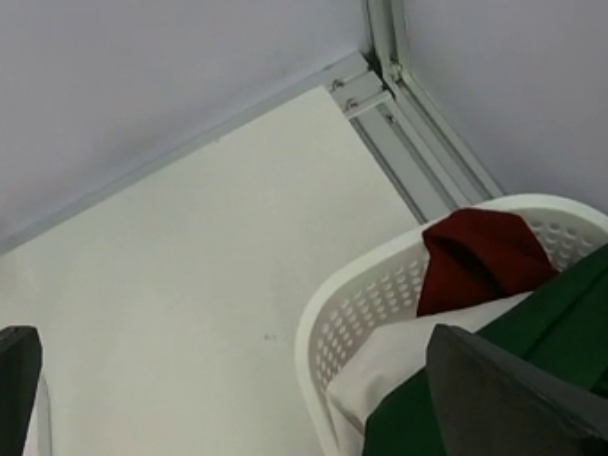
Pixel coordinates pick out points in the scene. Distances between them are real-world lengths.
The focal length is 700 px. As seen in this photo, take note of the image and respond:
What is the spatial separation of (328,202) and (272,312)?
11.4 cm

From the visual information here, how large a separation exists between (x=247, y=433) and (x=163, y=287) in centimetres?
15.9

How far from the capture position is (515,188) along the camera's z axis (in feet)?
2.081

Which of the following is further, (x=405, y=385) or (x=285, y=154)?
(x=285, y=154)

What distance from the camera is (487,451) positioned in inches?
4.75

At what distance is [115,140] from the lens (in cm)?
67.2

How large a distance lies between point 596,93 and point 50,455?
19.56 inches

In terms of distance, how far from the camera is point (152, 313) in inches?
24.50

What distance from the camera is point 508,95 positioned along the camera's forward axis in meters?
0.561

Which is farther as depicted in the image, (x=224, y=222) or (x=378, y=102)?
(x=378, y=102)

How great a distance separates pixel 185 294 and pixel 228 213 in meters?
0.087

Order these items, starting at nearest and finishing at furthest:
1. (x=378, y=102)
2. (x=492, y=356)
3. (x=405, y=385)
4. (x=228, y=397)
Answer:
(x=492, y=356) < (x=405, y=385) < (x=228, y=397) < (x=378, y=102)

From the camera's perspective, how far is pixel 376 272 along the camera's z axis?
516 millimetres

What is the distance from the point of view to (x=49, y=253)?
0.675 m

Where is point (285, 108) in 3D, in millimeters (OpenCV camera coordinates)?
(-20, -119, 706)

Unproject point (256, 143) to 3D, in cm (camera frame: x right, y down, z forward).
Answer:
(-4.8, -8.2, 69.1)

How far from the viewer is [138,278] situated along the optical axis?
64.3 centimetres

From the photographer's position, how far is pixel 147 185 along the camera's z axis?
2.270ft

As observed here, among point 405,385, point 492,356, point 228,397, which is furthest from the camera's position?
point 228,397

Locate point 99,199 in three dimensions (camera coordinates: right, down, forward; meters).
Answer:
(-0.208, -0.029, 0.695)

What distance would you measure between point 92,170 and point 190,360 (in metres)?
0.226

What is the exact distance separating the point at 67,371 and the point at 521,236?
1.306 ft

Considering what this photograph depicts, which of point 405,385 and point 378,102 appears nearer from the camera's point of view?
point 405,385
